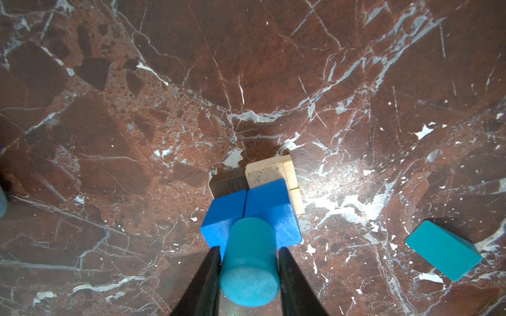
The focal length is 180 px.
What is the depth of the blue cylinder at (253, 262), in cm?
8.5
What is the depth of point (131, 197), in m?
0.184
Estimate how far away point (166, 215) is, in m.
0.188
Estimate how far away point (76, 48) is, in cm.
13.9
